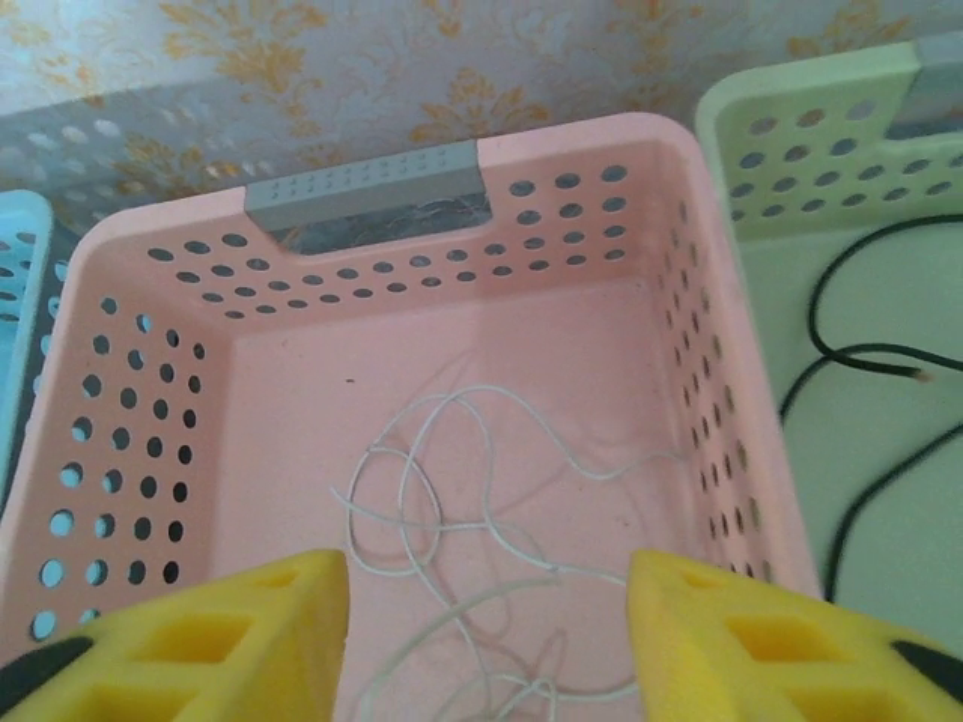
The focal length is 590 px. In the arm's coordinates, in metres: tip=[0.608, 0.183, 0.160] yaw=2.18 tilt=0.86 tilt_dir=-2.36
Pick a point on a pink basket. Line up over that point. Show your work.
Pink basket: at (136, 452)
Where the gripper would land: (560, 586)
Error right in the image ≈ -0.147 m
Error up in the image ≈ 0.045 m
Image right, in the arm's axes = (cos(yaw), sin(yaw)) = (cos(2.18), sin(2.18)) = (-0.572, 0.820)
Image up, in the arm's axes = (-sin(yaw), cos(yaw)) = (-0.820, -0.572)
Move = error right × image right + error up × image up = -0.147 × (-0.572, 0.820) + 0.045 × (-0.820, -0.572) = (0.047, -0.146) m
Target = tip + move = (0.608, 0.183) + (0.047, -0.146) = (0.655, 0.037) m
Length of the move = √(0.047² + (-0.146)²) = 0.153 m
Lined up before the move (within 0.02 m)? 0.153 ≥ 0.02, so no
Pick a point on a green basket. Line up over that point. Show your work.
Green basket: at (813, 136)
Where the gripper would land: (560, 586)
Error right in the image ≈ 0.095 m
Error up in the image ≈ 0.136 m
Image right, in the arm's axes = (cos(yaw), sin(yaw)) = (cos(2.18), sin(2.18)) = (-0.572, 0.820)
Image up, in the arm's axes = (-sin(yaw), cos(yaw)) = (-0.820, -0.572)
Move = error right × image right + error up × image up = 0.095 × (-0.572, 0.820) + 0.136 × (-0.820, -0.572) = (-0.166, 0.000) m
Target = tip + move = (0.608, 0.183) + (-0.166, 0.000) = (0.442, 0.183) m
Length of the move = √((-0.166)² + 0.000²) = 0.166 m
Lined up before the move (within 0.02 m)? 0.166 ≥ 0.02, so no
